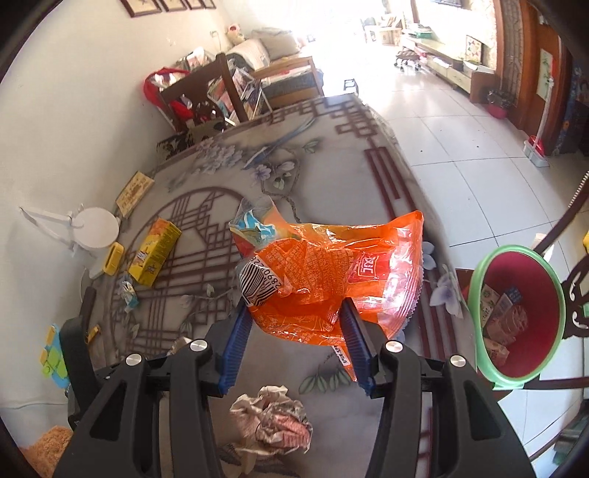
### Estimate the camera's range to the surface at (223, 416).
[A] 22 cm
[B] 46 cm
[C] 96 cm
A

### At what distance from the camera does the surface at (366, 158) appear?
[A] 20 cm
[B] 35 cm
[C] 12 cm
B

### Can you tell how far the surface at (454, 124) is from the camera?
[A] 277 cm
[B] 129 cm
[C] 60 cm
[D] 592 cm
B

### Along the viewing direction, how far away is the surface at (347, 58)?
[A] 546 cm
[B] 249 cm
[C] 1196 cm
B

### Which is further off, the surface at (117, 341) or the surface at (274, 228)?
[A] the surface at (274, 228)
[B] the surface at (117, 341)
B

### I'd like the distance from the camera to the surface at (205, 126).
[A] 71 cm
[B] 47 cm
A

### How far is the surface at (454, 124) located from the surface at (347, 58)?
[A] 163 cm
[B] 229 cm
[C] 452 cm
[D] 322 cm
B

